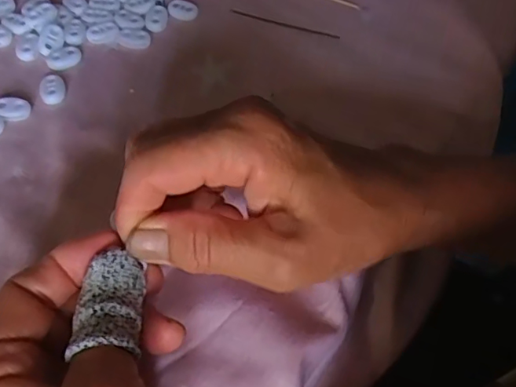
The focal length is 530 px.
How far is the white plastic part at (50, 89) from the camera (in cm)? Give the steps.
Opposite edges: (52, 73), (52, 105)
True size ≈ 2.0 cm
Size in pixels = 105 - 73 = 32 px
Depth = focal length × true size / size in pixels = 530 × 2.0 / 32 = 33.1 cm
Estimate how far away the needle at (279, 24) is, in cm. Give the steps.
Opposite edges: (231, 11), (339, 39)
True size ≈ 8.0 cm
Size in pixels = √((339 - 231)² + (39 - 11)²) = 112 px
Depth = focal length × true size / size in pixels = 530 × 8.0 / 112 = 37.9 cm
